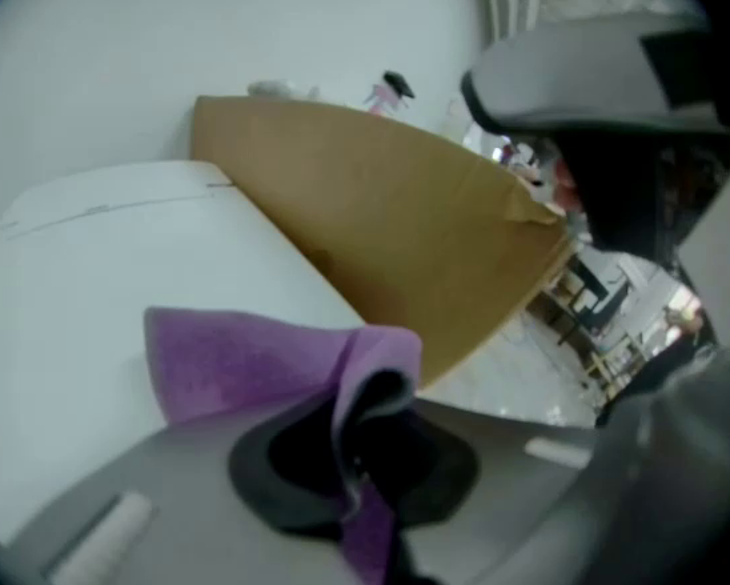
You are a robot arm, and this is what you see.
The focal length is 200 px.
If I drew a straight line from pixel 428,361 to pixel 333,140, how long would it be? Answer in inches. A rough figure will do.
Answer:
Approximately 12 in.
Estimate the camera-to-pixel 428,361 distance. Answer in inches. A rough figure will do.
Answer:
Approximately 10 in.
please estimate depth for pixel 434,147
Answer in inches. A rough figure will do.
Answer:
Approximately 6 in.
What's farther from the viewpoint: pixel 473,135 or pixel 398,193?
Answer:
Pixel 473,135.
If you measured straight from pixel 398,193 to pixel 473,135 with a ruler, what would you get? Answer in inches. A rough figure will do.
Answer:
Approximately 160 in.
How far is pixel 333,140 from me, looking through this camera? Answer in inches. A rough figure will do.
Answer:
Approximately 8 in.
